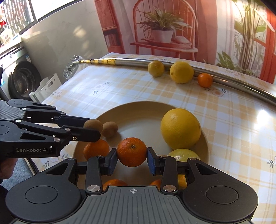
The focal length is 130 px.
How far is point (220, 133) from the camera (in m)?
0.186
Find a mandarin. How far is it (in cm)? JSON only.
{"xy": [132, 151], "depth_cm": 13.0}
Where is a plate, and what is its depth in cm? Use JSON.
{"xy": [141, 120], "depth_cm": 23.2}
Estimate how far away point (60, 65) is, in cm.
116.3
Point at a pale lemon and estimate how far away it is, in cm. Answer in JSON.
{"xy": [183, 154], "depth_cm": 13.2}
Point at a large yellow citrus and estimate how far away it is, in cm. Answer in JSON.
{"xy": [181, 128], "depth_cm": 14.9}
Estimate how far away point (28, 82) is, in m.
1.044
